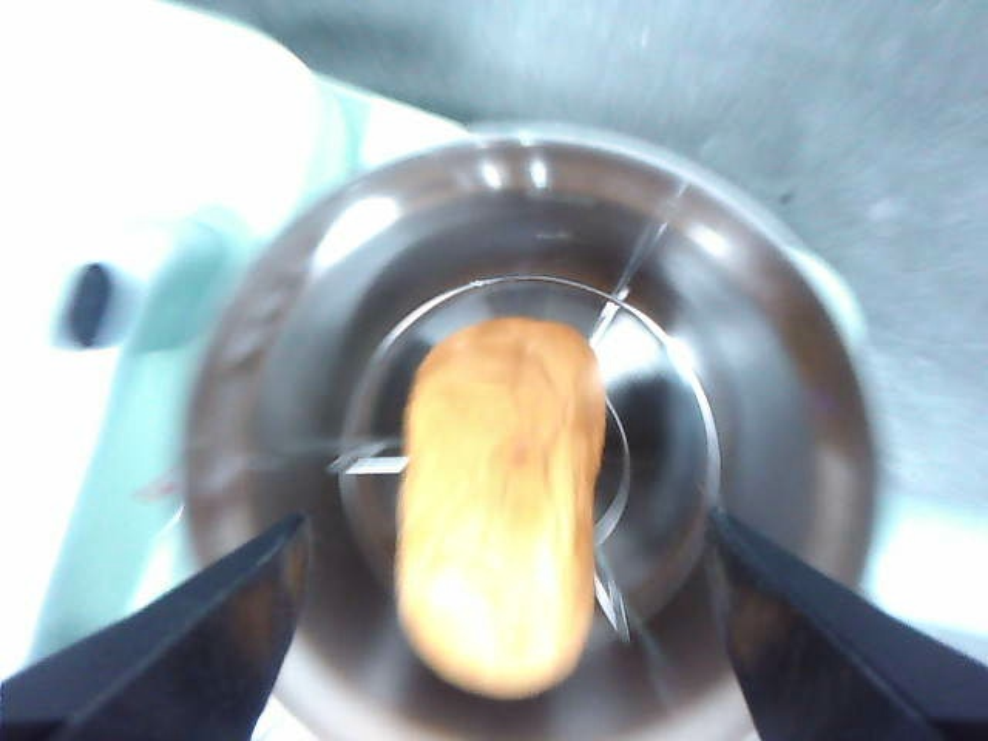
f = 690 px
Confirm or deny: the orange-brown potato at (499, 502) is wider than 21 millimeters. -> yes
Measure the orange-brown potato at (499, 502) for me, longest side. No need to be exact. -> 10 centimeters
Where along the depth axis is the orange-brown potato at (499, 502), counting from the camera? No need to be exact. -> 16 centimeters
